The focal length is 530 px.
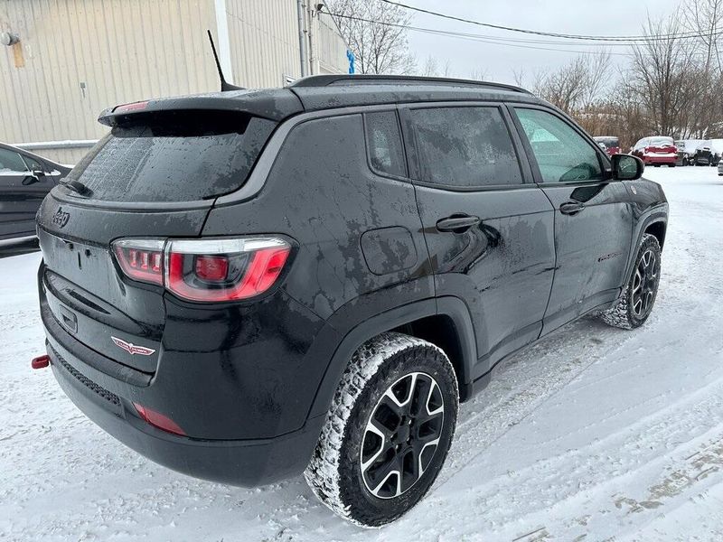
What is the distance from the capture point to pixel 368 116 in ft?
6.86

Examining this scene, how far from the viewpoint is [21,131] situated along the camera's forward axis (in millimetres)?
12602

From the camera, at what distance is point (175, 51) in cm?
1131

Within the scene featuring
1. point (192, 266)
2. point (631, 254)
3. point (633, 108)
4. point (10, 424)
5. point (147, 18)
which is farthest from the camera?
point (633, 108)

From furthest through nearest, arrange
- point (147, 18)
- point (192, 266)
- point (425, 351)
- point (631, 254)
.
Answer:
point (147, 18), point (631, 254), point (425, 351), point (192, 266)

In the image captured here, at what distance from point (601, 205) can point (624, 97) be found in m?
38.9

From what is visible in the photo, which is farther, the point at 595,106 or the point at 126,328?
the point at 595,106

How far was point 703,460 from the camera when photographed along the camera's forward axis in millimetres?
2477

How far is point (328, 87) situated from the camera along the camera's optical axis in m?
2.09

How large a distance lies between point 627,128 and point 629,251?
38.1m

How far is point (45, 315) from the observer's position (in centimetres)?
240

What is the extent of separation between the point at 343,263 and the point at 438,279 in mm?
507

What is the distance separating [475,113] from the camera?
2.65 m

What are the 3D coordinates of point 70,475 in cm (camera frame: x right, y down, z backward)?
(-134, 95, -247)

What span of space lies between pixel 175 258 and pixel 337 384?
0.70m

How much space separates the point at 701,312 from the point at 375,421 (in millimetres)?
3594

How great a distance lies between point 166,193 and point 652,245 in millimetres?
3668

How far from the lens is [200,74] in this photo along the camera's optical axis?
11305mm

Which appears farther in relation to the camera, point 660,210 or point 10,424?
point 660,210

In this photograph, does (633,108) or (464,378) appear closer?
(464,378)

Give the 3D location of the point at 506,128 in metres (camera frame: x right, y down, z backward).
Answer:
(0.76, -0.74, -2.79)

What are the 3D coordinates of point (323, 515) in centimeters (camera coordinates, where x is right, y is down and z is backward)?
(-16, 101, -220)

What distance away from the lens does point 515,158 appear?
2771mm
